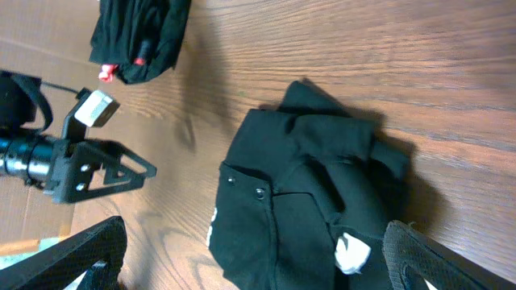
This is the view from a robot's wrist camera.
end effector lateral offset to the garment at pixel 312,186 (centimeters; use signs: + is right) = +5.2
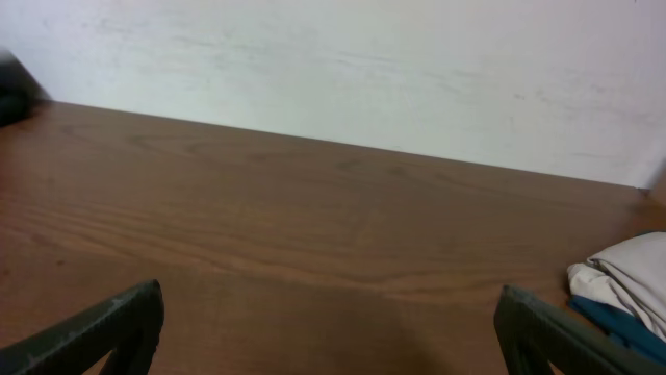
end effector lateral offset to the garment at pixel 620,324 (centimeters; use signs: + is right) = +26.4
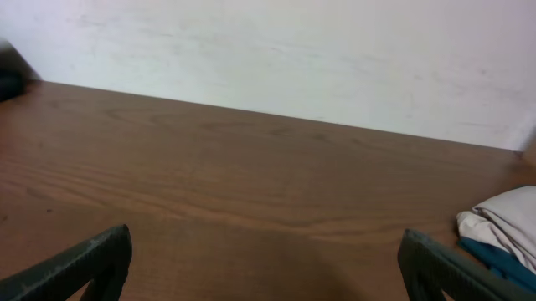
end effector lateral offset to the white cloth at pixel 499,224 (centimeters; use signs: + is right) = +27.4
